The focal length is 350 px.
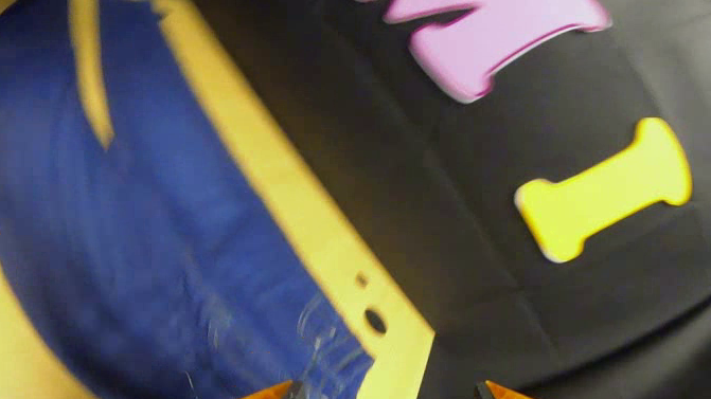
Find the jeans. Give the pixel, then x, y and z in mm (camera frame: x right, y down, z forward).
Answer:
[135,205], at (-243, 0, 316)

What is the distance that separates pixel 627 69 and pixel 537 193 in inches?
11.23

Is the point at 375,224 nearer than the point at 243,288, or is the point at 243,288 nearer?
the point at 243,288

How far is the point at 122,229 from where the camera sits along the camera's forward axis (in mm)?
287

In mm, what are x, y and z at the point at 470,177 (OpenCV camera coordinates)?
(181, -43, 513)

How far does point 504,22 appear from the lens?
15.53 inches

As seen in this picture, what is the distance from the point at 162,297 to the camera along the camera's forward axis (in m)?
0.28

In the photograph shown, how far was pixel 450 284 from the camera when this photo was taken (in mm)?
615

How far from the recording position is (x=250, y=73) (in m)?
0.58

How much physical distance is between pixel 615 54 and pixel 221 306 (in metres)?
0.66

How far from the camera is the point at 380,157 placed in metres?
0.56

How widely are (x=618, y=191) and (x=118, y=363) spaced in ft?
2.28

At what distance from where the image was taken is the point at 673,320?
1.482 feet

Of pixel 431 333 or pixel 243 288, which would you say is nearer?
pixel 243 288

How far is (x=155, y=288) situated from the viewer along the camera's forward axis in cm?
28.3

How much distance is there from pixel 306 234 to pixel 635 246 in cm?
58.8

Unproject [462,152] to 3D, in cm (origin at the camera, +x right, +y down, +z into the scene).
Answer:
(16.3, -8.4, 50.2)

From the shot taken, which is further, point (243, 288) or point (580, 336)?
point (580, 336)
